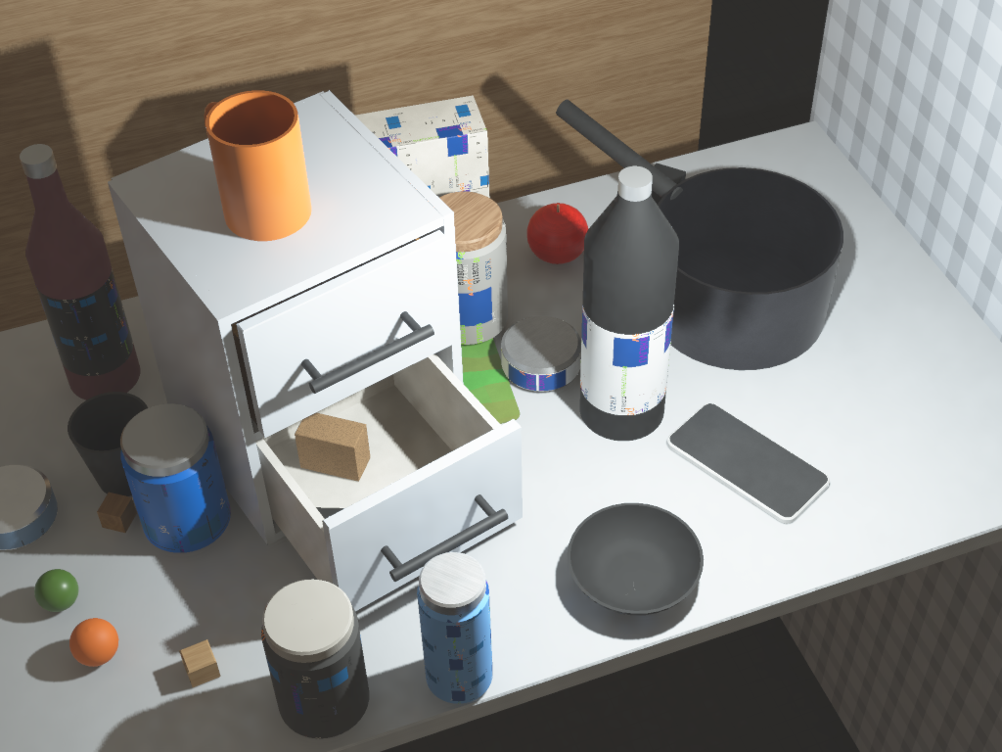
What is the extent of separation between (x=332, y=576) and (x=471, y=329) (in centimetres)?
36.6

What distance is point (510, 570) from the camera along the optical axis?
4.726ft

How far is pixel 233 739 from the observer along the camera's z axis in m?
1.324

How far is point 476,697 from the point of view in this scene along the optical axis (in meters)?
1.337

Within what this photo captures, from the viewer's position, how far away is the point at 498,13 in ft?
6.638

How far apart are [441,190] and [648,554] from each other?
450 millimetres

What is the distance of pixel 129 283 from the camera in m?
2.120

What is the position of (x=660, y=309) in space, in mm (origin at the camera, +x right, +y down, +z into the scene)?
(149, -62, 1422)

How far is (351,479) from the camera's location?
1498 mm

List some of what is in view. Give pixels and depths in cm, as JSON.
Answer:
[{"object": "jar", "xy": [315, 658], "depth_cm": 123.0}, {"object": "cube", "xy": [116, 512], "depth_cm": 146.5}]

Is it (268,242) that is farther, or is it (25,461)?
(25,461)

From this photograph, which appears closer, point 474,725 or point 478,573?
point 478,573

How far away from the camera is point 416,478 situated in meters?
1.328

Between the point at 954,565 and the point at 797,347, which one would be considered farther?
the point at 954,565

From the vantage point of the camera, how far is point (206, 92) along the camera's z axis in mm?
1948

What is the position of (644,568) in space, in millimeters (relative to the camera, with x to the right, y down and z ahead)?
(136, 182, 1434)

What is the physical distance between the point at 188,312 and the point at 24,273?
82.1cm

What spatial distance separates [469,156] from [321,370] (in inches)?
14.11
